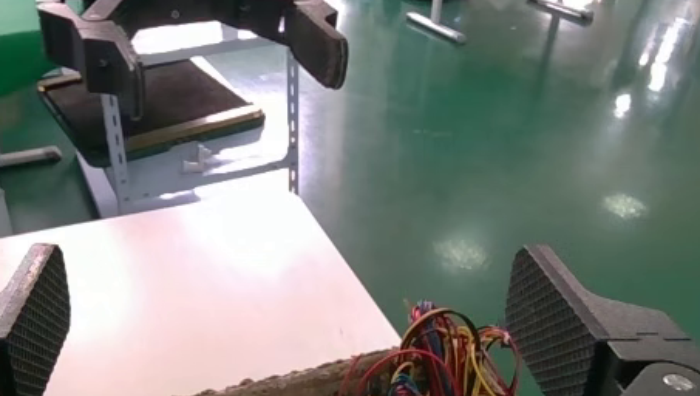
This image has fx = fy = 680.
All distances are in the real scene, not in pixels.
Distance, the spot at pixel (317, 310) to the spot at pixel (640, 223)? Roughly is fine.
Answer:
The distance is about 178 cm.
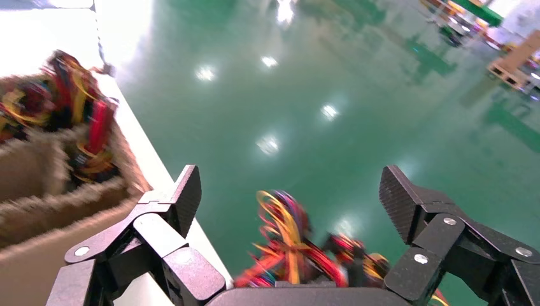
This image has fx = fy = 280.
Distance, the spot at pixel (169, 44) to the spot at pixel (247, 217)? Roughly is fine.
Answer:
The distance is about 150 cm.
